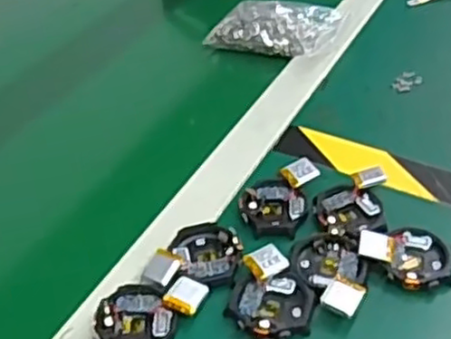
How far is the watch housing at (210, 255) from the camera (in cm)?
46.7
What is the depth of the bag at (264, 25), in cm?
72.4
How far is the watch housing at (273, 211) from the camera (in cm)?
50.7
